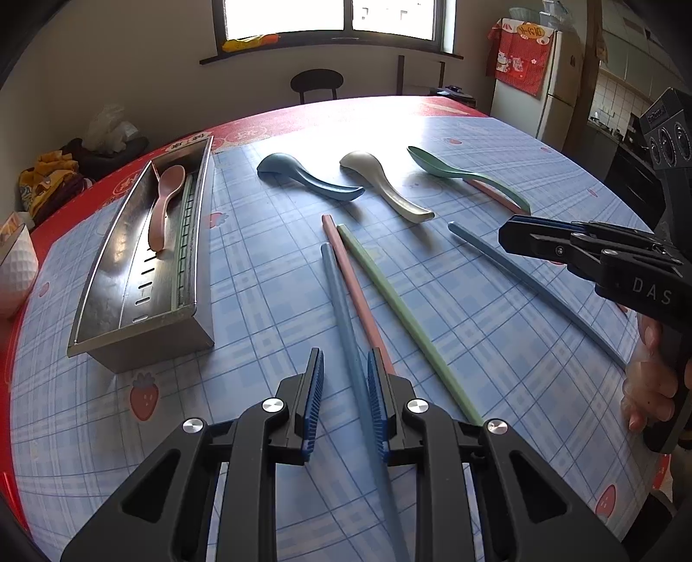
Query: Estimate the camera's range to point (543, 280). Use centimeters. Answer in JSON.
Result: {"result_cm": 16.4}
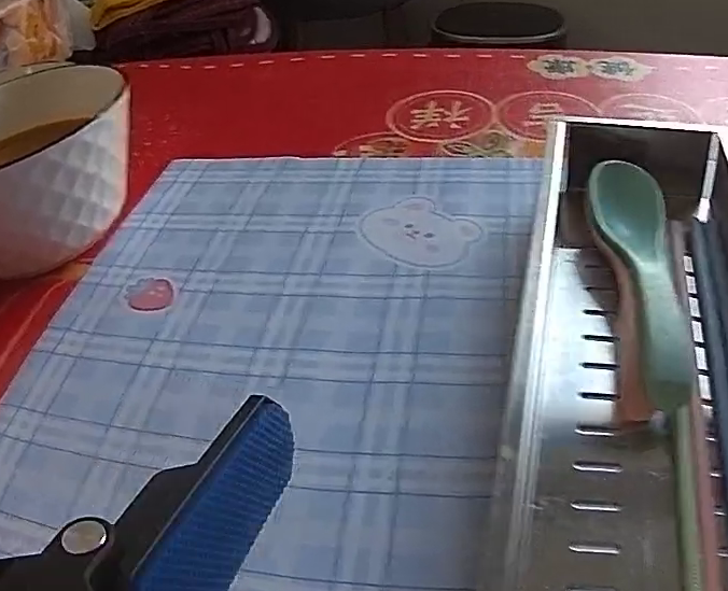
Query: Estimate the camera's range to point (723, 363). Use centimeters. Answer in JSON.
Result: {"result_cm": 22.5}
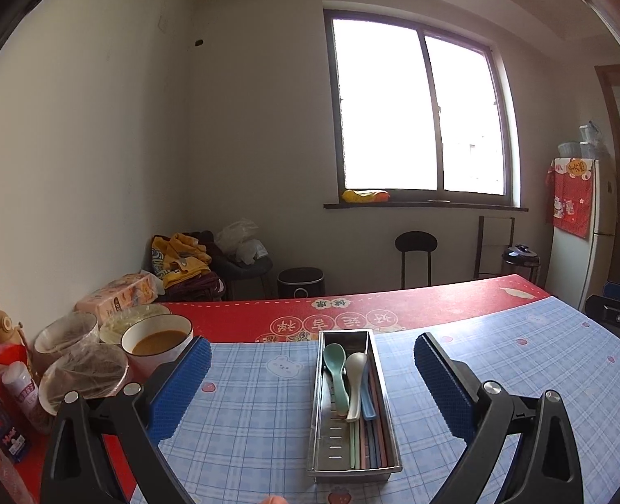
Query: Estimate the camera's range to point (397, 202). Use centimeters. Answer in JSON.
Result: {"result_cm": 133.9}
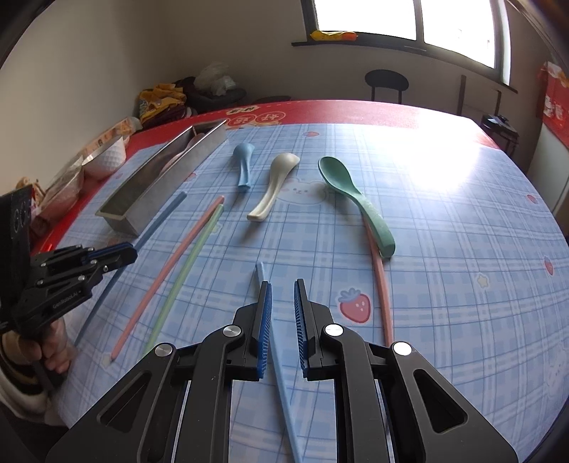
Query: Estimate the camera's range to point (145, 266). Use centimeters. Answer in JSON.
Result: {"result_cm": 21.3}
